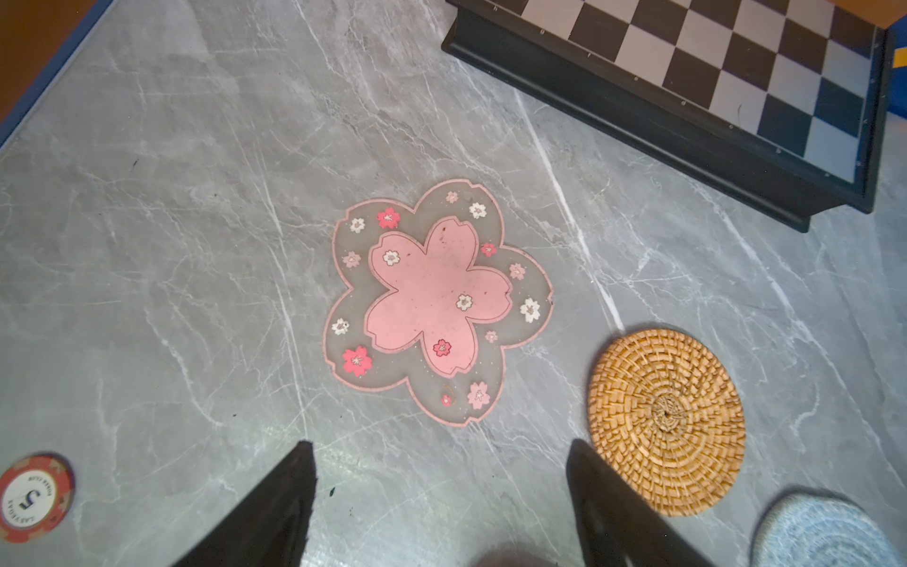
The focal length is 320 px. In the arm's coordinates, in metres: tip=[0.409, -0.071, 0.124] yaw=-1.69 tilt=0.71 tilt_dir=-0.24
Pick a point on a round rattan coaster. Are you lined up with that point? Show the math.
Round rattan coaster: pixel (666, 410)
Where the gripper would land, going straight down: (421, 409)
Offset right in the picture ≈ 0.159 m
Offset up in the picture ≈ -0.002 m
Picture right, in the arm's axes = (cos(yaw), sin(yaw)) = (cos(-1.69), sin(-1.69)) = (-0.119, -0.993)
Picture up, in the arm's axes = (-sin(yaw), cos(yaw)) = (0.993, -0.119)
Move = offset right × picture right + offset up × picture up = 0.159 × (-0.119, -0.993) + (-0.002) × (0.993, -0.119) = (-0.021, -0.158) m
Target = tip + move = (0.409, -0.071) + (-0.021, -0.158) = (0.388, -0.229) m
Distance to move = √((-0.021)² + (-0.158)²) = 0.159 m
Lined up (within 0.02 m)? 0.159 ≥ 0.02, so no
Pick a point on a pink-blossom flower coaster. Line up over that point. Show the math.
Pink-blossom flower coaster: pixel (445, 300)
Where the gripper would land, going straight down: (421, 409)
Offset right in the picture ≈ 0.015 m
Offset up in the picture ≈ 0.064 m
Picture right, in the arm's axes = (cos(yaw), sin(yaw)) = (cos(-1.69), sin(-1.69)) = (-0.119, -0.993)
Picture up, in the arm's axes = (-sin(yaw), cos(yaw)) = (0.993, -0.119)
Move = offset right × picture right + offset up × picture up = 0.015 × (-0.119, -0.993) + 0.064 × (0.993, -0.119) = (0.062, -0.023) m
Target = tip + move = (0.409, -0.071) + (0.062, -0.023) = (0.471, -0.094) m
Distance to move = √(0.062² + (-0.023)²) = 0.066 m
Lined up already (within 0.02 m)? 0.066 ≥ 0.02, so no
